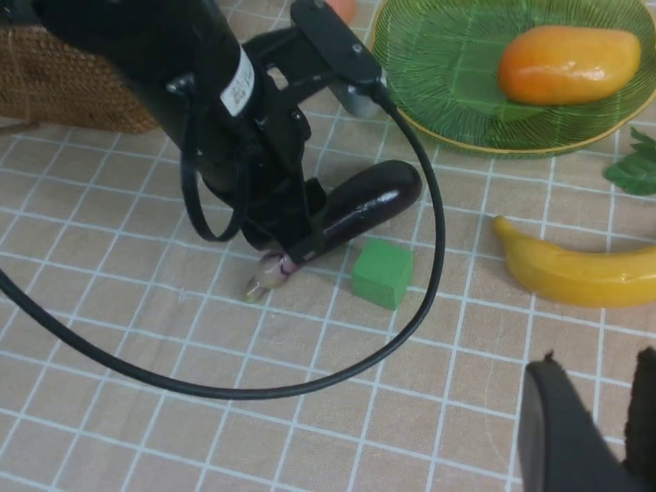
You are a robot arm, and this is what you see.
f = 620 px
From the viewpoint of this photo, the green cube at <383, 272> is 435 mm away.
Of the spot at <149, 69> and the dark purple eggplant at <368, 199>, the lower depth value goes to the spot at <149, 69>.
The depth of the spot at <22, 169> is 584 mm.
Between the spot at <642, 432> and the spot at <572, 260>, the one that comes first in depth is the spot at <642, 432>.
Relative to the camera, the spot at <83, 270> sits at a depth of 515 mm.
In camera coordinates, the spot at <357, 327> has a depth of 456 mm.
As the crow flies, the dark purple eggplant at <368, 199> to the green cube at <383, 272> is 67 mm.
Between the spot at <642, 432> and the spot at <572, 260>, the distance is 345 mm.
